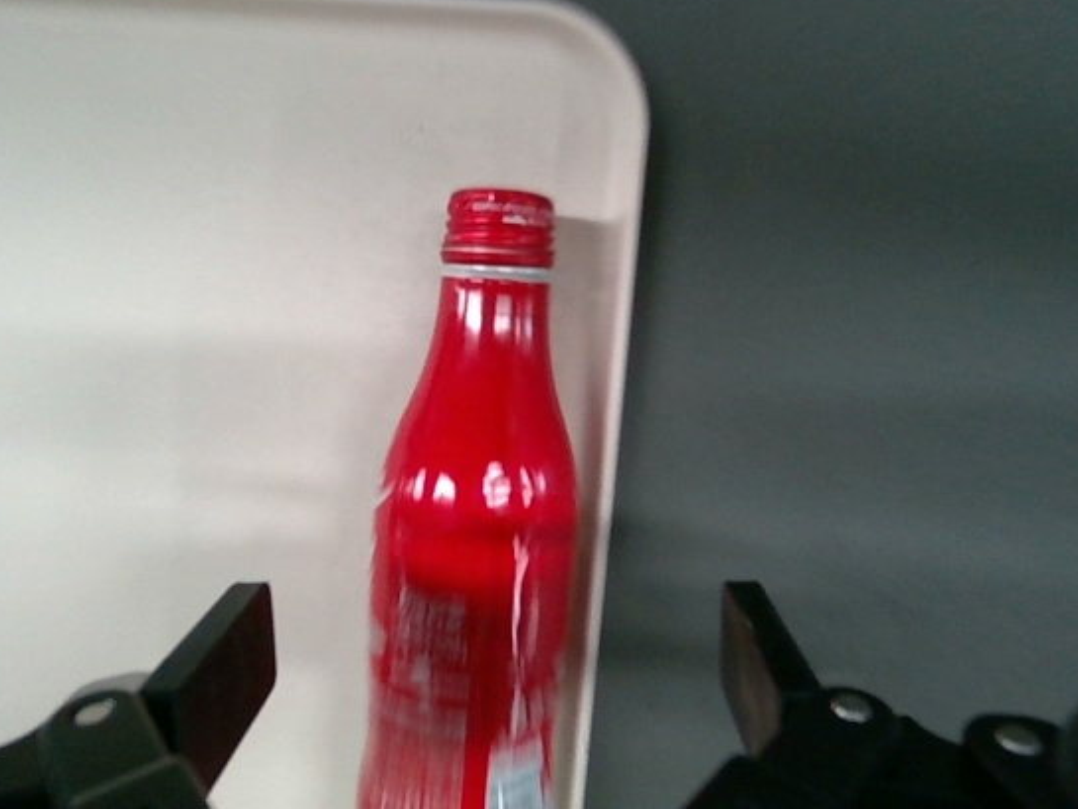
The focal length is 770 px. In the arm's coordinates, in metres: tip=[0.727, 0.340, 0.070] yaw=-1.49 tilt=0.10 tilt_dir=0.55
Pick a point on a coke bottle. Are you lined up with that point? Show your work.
Coke bottle: pixel (473, 602)
Where the gripper would land: (509, 529)
Gap right in the image ~ -0.010 m
Gap up in the image ~ -0.019 m
Image right, in the arm's axes = (cos(yaw), sin(yaw)) = (cos(-1.49), sin(-1.49)) = (0.081, -0.997)
Image up, in the arm's axes = (-sin(yaw), cos(yaw)) = (0.997, 0.081)
Move = gap right * image right + gap up * image up = -0.010 * (0.081, -0.997) + (-0.019) * (0.997, 0.081) = (-0.020, 0.008) m
Goal = tip + move = (0.727, 0.340) + (-0.020, 0.008) = (0.707, 0.348) m
Distance to move = sqrt((-0.020)**2 + 0.008**2) = 0.022 m
Lined up (within 0.02 m)? 0.022 >= 0.02, so no
